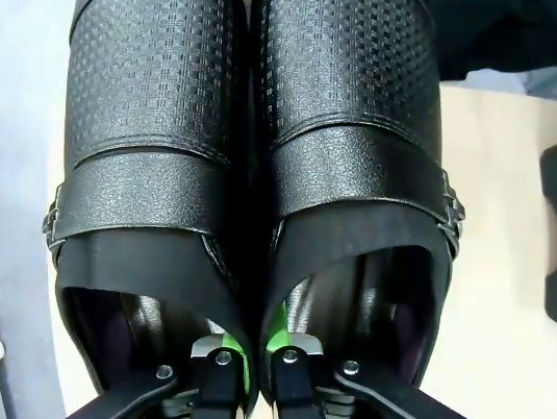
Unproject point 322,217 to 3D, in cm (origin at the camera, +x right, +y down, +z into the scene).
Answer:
(1.2, 0.2, 10.2)

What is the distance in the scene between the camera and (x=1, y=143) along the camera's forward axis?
46.04 inches

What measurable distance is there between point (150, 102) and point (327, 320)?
100 millimetres

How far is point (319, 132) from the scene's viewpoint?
0.357 feet

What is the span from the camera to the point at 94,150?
10.6cm

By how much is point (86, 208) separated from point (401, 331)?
11.5cm

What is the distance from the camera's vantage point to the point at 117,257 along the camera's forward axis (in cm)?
9.3

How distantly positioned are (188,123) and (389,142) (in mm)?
60

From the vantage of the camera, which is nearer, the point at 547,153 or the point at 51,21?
the point at 547,153

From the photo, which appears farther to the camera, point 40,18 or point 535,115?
point 40,18

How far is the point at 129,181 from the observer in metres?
0.100

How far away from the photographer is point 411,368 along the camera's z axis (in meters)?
0.124

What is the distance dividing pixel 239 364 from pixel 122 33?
0.112 metres

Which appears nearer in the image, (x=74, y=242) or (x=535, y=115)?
(x=74, y=242)

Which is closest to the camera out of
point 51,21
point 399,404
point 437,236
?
point 399,404

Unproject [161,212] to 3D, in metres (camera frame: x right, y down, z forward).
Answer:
(-0.032, 0.001, 0.099)

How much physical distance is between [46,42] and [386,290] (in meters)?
1.589

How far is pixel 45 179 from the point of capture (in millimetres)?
1172

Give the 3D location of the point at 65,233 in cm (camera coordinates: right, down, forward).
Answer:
(-6.3, 0.7, 10.0)

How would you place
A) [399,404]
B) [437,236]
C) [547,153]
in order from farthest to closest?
[547,153] > [437,236] > [399,404]

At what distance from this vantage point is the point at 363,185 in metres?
0.101

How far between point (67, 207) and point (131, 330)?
5.5cm

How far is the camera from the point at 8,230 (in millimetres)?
1152
